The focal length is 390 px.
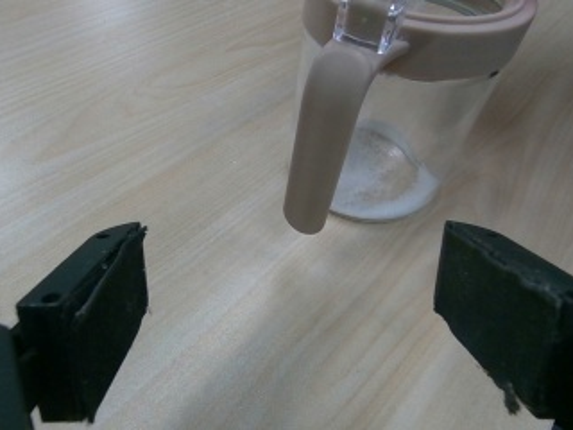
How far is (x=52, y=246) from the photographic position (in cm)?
16.3

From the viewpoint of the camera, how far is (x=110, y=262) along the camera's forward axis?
0.075 metres

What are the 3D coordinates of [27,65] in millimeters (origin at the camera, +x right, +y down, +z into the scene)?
(-176, -102, 252)

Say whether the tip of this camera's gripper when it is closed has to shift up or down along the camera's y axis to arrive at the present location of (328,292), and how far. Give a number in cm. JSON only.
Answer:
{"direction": "down", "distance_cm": 2.5}

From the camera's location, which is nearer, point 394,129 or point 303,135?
point 303,135

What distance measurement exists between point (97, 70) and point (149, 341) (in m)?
0.200

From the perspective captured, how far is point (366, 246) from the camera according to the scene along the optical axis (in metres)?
0.181

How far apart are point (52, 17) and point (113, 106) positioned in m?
0.143

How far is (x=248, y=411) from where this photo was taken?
0.130 m

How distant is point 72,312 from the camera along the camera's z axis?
6.1 centimetres

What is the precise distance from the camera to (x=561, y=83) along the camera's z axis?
0.971ft

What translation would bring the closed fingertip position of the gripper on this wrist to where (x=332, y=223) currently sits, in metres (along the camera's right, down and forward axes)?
(0.019, -0.004, 0.074)

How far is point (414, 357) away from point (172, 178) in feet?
0.451

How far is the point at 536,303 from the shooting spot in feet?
0.232

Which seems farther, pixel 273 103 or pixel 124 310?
pixel 273 103

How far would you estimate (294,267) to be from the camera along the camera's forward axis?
0.169m

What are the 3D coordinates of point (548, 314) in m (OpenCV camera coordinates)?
(0.044, 0.017, 0.068)

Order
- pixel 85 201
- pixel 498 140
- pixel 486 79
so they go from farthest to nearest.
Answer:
pixel 498 140
pixel 85 201
pixel 486 79

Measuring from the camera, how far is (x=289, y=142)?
224mm

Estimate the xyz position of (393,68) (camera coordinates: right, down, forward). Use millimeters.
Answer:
(34, -47, 126)

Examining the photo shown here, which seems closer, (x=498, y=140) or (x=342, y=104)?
(x=342, y=104)

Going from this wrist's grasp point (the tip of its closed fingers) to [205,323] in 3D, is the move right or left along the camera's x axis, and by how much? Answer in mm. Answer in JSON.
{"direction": "left", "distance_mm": 34}

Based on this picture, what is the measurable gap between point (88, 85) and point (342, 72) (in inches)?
7.89

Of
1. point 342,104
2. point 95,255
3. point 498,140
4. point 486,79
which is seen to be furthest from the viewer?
point 498,140

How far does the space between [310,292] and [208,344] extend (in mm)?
46

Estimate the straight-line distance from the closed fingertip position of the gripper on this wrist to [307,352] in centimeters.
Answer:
5.4

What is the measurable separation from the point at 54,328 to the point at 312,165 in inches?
3.59
